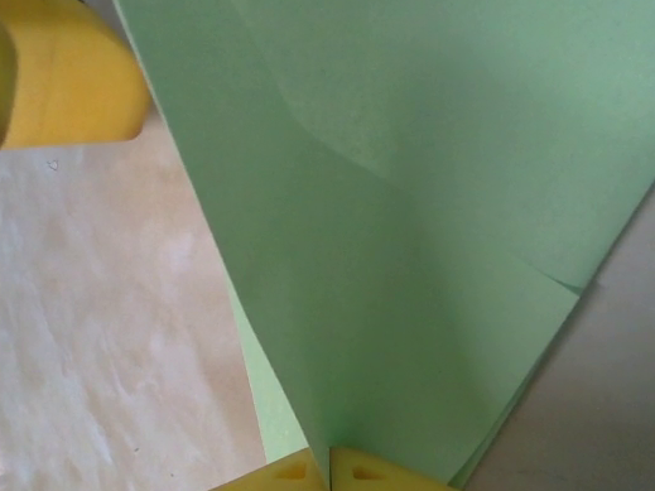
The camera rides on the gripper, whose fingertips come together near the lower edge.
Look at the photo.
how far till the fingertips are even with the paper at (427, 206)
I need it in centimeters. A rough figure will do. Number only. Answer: 1
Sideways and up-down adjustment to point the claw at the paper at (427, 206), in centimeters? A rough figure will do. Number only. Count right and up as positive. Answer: 2, 5
